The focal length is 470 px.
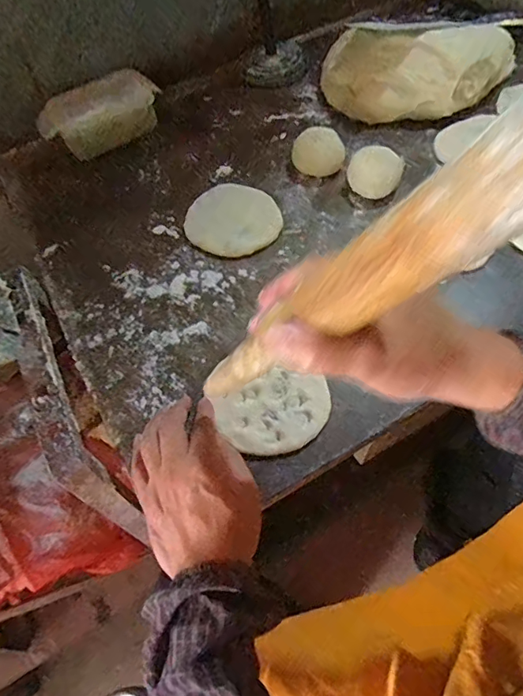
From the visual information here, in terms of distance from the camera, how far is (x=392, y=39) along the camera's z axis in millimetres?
589

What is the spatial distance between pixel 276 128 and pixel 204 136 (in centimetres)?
10.0

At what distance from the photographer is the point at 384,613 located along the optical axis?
51.5 cm

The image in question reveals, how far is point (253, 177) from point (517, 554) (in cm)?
53.8

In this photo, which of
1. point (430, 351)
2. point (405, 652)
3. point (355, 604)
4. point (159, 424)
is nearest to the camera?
point (430, 351)

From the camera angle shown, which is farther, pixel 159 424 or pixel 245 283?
pixel 245 283

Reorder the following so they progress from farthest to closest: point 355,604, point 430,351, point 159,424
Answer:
point 355,604 → point 159,424 → point 430,351

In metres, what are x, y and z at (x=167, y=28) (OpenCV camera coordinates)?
(-0.129, -0.443, 0.656)

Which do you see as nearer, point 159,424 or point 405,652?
point 159,424

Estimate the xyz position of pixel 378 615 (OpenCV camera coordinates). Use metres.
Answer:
(0.126, 0.289, 0.511)

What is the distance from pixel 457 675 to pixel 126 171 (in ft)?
2.146

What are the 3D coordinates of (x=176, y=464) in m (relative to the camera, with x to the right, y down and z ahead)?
(-0.067, 0.092, 0.373)

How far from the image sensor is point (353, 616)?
20.16 inches

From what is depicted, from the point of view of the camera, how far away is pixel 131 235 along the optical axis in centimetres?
56.5

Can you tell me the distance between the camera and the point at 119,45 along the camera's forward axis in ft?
2.145

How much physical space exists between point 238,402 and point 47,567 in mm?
295

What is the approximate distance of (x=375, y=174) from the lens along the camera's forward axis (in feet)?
1.840

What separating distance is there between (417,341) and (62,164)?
22.58 inches

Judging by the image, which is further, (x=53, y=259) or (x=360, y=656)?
(x=53, y=259)

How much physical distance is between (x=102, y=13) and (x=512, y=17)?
578 mm

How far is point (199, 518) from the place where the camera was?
0.351 meters

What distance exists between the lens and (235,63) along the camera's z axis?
703mm

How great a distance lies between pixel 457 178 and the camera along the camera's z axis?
0.173 meters
